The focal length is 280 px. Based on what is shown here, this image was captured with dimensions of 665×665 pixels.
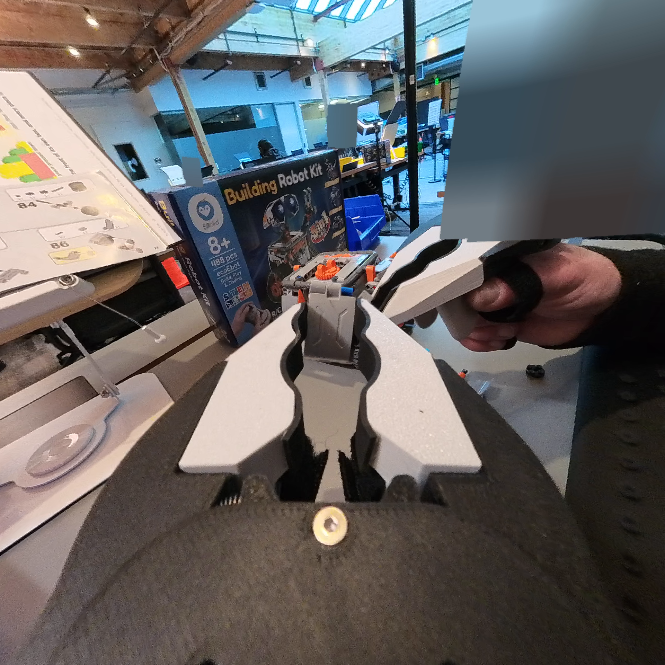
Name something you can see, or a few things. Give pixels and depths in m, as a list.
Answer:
- kit box (273, 231): 0.429 m
- tracked robot model (335, 266): 0.326 m

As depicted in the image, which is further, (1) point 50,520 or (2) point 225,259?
(2) point 225,259

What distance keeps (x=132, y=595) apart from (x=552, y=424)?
0.298 meters

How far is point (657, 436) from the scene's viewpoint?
198 mm

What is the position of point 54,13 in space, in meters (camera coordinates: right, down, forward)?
(-4.012, -4.613, 4.032)

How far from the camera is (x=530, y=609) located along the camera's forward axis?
4.0 centimetres

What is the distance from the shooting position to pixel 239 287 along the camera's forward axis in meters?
0.407

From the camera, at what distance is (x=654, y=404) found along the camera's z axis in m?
0.217

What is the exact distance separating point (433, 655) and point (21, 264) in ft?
1.183

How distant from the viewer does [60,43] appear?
4.225m

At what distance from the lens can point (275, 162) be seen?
42.9cm

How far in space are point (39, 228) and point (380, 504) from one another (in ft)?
1.242

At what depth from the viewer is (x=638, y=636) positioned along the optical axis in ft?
0.424

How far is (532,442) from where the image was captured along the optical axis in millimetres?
230

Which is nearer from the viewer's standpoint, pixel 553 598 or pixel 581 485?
pixel 553 598

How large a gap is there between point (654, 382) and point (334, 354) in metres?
0.281

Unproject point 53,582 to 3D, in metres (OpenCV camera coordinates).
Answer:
(-0.211, 0.190, 0.212)
